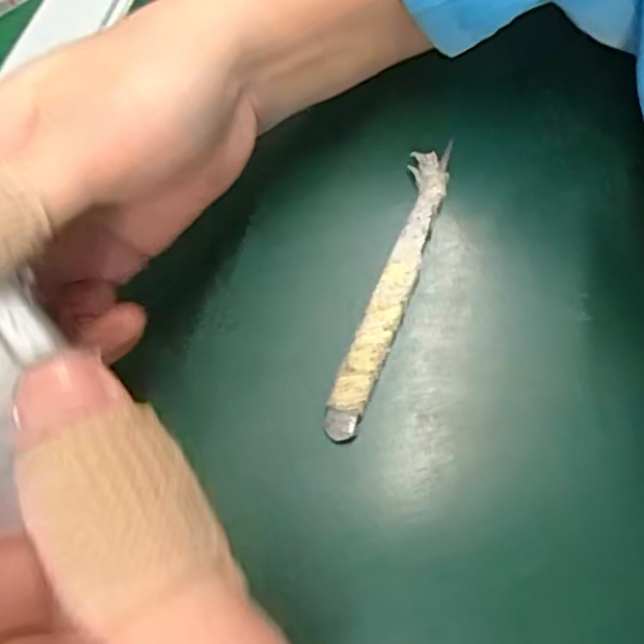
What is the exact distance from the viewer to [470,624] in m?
0.311

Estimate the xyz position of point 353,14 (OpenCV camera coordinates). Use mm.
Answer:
(11, -103, 223)

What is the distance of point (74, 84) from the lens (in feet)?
0.523

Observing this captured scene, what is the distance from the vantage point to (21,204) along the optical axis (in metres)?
0.146

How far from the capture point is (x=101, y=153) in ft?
0.512

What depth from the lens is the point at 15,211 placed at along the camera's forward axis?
0.145 m

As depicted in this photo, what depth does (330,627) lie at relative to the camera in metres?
0.326

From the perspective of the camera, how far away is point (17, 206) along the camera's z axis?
145 mm

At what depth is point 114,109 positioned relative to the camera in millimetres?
158

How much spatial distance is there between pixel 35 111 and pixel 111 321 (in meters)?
0.061

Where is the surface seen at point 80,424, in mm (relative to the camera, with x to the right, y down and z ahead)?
(-35, 15, 101)

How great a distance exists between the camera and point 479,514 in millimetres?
336

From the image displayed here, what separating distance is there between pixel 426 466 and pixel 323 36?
22.3 centimetres

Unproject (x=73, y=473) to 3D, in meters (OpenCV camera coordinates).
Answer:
(-0.034, 0.021, 0.097)

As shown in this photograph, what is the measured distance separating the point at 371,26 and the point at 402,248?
7.8 cm
